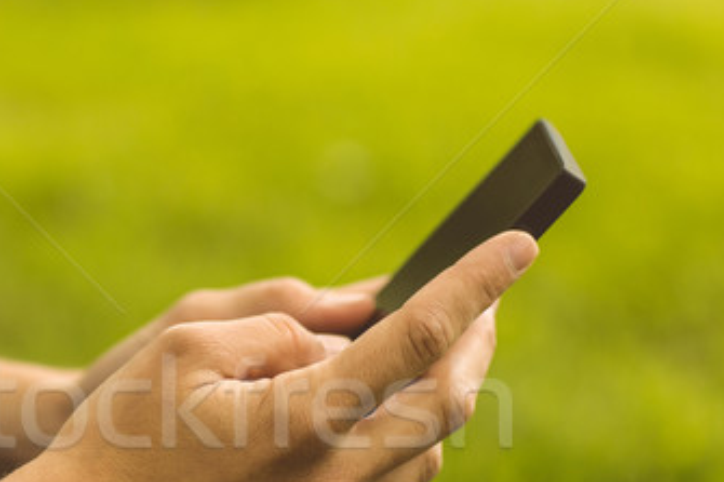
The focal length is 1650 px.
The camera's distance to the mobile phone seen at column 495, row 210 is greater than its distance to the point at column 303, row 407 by 6.9 centimetres.
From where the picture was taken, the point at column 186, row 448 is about 46.5 centimetres away.
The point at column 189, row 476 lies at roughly 46.3 centimetres from the camera.
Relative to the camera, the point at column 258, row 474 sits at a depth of 46.3 centimetres.
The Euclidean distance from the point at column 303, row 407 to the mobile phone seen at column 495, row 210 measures 11.4 centimetres.
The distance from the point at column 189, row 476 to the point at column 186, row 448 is 0.8 centimetres.
